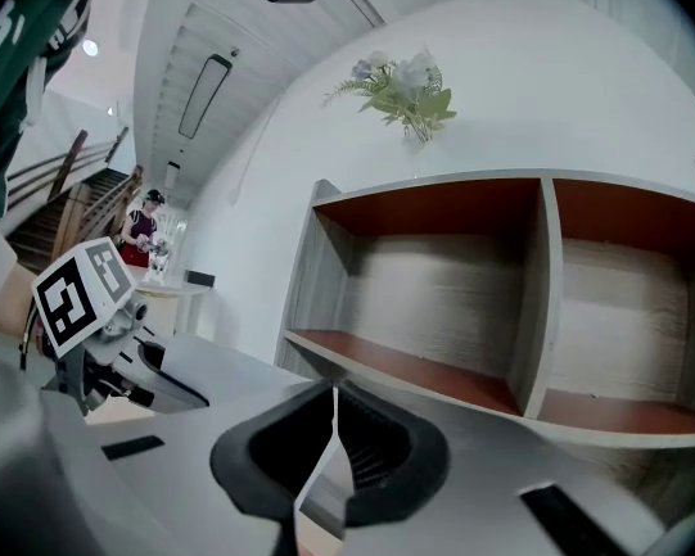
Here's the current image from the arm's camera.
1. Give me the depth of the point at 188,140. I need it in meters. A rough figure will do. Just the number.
1.97
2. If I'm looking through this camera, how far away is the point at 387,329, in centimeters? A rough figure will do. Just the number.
34
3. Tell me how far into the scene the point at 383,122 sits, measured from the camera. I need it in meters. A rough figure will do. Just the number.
0.48
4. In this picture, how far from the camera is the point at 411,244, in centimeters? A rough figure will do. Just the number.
35
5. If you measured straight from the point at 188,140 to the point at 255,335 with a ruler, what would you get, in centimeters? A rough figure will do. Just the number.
328
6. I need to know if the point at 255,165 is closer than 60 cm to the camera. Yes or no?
no
